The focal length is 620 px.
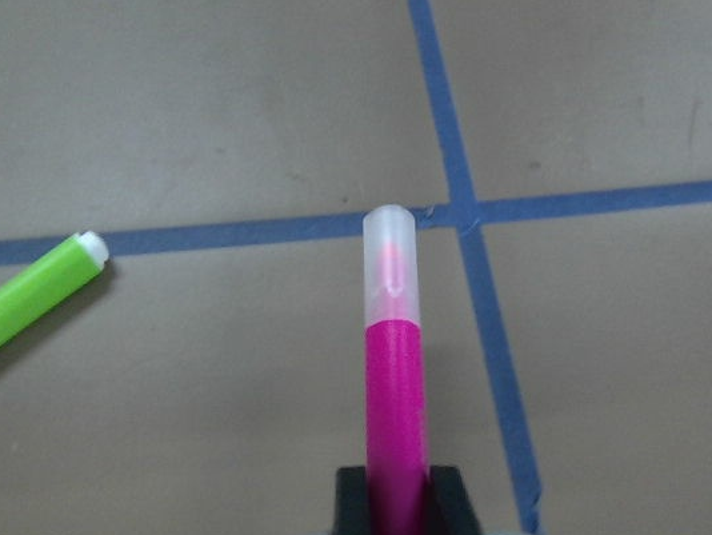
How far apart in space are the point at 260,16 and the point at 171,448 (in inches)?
7.33

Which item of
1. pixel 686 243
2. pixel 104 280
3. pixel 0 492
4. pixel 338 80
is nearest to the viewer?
pixel 0 492

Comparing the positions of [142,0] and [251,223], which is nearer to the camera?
[251,223]

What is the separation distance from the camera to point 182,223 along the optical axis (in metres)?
0.231

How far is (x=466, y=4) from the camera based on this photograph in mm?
287

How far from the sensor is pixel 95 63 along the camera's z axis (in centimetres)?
25.9

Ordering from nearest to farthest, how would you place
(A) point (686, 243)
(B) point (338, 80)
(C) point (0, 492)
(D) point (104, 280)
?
(C) point (0, 492) < (D) point (104, 280) < (A) point (686, 243) < (B) point (338, 80)

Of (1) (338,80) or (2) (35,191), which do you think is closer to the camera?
(2) (35,191)

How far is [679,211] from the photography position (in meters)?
0.248

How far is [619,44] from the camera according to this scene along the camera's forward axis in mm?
283

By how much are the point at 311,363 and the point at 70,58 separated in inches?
6.52

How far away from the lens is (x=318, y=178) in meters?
0.243

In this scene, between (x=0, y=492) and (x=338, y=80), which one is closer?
(x=0, y=492)

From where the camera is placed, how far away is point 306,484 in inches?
7.67

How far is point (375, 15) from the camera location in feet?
0.919

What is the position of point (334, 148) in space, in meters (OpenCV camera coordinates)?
(-0.009, -0.047, 0.249)

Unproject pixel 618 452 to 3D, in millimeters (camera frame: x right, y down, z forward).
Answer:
(88, 62, 207)

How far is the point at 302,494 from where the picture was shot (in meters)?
0.194

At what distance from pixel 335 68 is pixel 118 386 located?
0.155 metres

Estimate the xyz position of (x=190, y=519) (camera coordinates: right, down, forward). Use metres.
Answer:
(-0.051, 0.078, 0.189)

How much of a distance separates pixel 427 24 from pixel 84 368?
0.202 meters

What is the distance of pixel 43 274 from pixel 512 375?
0.531ft

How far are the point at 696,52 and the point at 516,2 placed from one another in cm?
8.4
